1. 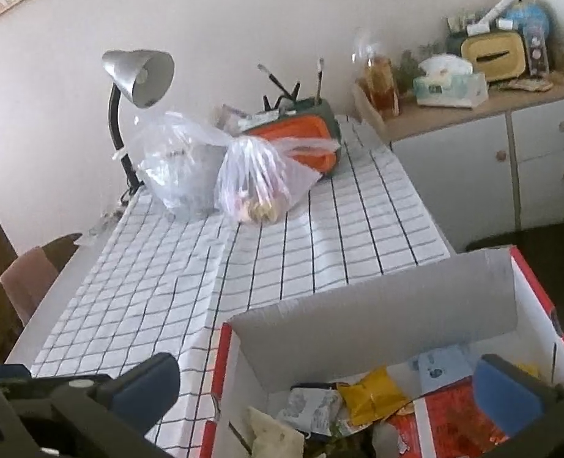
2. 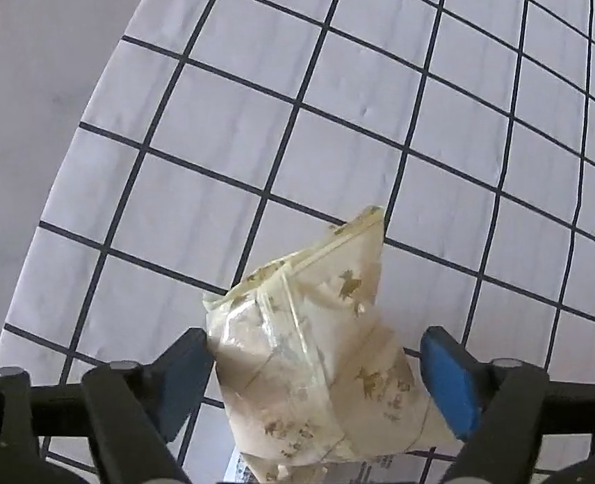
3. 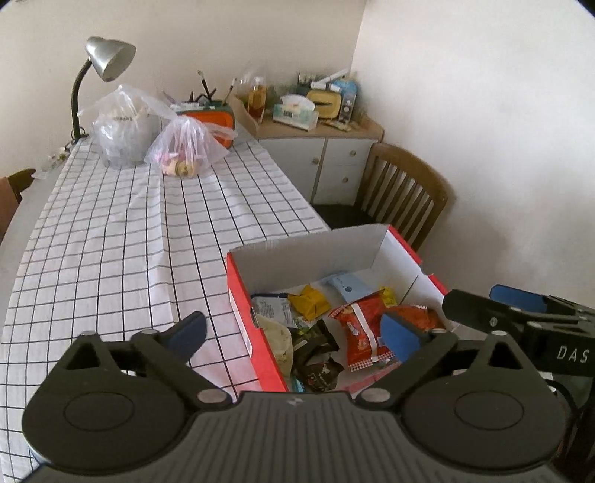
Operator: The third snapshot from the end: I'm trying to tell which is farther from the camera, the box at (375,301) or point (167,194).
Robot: Point (167,194).
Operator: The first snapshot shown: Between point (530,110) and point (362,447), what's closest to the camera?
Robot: Point (362,447).
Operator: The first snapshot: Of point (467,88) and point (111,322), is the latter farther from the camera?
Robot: No.
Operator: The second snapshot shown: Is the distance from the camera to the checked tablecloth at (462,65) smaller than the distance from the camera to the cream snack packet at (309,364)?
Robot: No.
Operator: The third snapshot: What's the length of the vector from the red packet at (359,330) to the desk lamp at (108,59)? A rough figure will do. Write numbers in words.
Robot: Eighty-eight centimetres.
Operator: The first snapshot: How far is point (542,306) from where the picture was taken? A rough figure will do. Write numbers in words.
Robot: Thirty centimetres.
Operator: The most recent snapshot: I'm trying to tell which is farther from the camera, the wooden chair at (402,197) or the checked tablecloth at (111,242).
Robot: The wooden chair.
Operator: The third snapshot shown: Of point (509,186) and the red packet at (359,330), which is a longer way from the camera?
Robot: Point (509,186).
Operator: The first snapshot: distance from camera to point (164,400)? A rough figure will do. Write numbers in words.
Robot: Eleven centimetres.
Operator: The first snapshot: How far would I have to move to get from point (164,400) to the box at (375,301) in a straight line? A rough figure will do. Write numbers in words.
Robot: Thirty-one centimetres.
